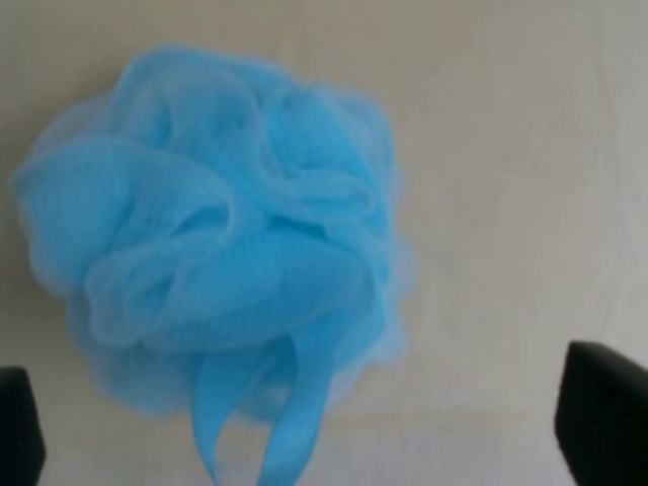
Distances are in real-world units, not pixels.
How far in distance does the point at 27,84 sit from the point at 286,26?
0.125m

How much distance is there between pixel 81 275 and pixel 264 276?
59mm

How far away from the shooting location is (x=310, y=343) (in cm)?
20.6

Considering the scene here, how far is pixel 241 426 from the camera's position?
0.281 m

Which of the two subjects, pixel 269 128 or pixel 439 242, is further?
pixel 439 242

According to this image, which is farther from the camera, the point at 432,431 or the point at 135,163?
the point at 432,431

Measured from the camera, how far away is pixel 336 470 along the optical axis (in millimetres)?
284

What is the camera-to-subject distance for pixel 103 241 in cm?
19.9

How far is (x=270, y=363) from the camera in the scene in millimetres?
206

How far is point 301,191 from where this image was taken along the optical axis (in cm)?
20.4

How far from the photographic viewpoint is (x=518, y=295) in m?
0.306

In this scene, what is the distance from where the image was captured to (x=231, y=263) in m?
0.190

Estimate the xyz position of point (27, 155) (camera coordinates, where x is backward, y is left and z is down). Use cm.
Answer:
(-28.6, 13.8, -4.6)

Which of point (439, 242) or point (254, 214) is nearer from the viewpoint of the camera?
point (254, 214)

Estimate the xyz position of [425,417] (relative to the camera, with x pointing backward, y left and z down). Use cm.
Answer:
(-29.2, -4.5, 7.6)

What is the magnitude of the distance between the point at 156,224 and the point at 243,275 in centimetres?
3.2

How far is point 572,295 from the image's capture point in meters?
0.310

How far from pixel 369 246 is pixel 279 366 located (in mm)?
50

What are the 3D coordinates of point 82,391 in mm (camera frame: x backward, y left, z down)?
(-275, 108, 60)

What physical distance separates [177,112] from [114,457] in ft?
0.516
